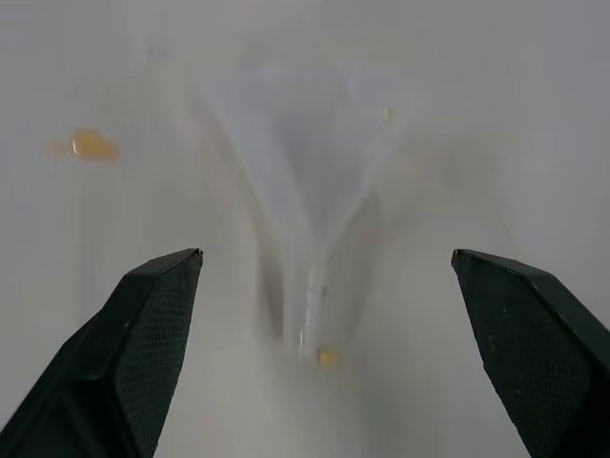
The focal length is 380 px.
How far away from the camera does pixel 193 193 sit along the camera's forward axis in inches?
5.48

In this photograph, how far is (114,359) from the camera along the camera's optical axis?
0.058m

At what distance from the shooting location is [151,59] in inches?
6.19

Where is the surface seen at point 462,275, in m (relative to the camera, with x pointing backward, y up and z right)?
(-0.097, -0.012, 0.041)

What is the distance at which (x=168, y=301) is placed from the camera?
0.076 metres

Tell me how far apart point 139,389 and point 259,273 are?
6.8 cm

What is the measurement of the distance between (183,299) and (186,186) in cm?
6.5

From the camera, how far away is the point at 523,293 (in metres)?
0.072

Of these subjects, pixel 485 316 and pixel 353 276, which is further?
pixel 353 276

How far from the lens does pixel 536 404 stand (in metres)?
0.068

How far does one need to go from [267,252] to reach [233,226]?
0.62 inches

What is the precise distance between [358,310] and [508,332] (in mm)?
52

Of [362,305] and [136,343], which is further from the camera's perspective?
[362,305]

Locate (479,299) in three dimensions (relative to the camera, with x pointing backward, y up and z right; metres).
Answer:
(-0.089, -0.016, 0.041)

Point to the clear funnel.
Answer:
(310, 161)

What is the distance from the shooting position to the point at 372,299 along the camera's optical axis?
12.2 centimetres

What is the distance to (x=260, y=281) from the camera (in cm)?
12.8
